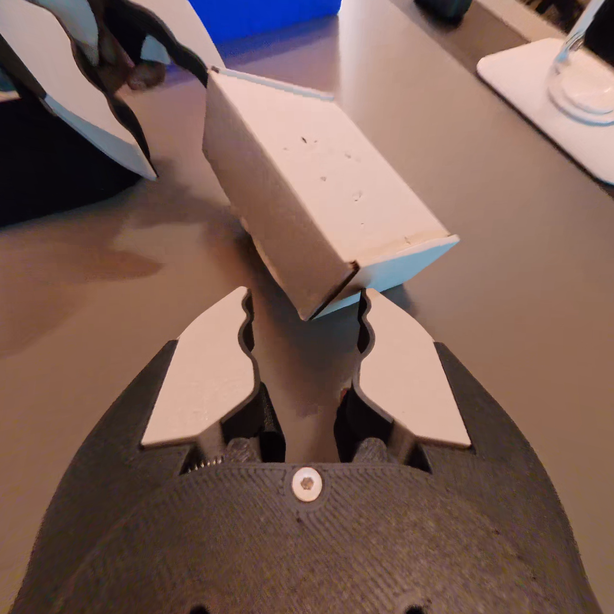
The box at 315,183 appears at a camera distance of 137 millimetres.
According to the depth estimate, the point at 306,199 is 127 millimetres from the camera.
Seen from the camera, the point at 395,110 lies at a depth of 287 millimetres.
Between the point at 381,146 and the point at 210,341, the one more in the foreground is the point at 210,341.
